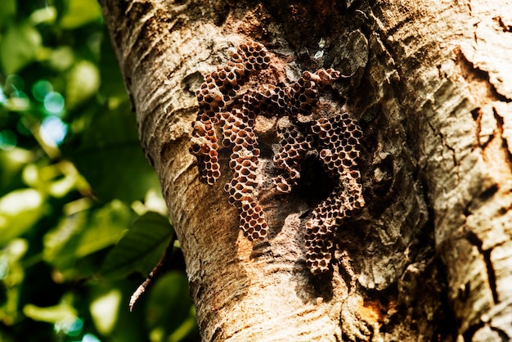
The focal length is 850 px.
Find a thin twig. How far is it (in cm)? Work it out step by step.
Position in the image: (153, 272)
Edges: (130, 312), (175, 233)
Size in the image = sqrt((175 - 130)**2 + (312 - 233)**2) = 91 px
Actual size ~ 6.0 cm
Distance from the camera = focal length * actual size / size in the image = 850 * 6.0 / 91 = 56.0 cm
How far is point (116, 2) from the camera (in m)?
0.611
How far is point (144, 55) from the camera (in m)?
0.579
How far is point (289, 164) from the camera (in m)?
0.495
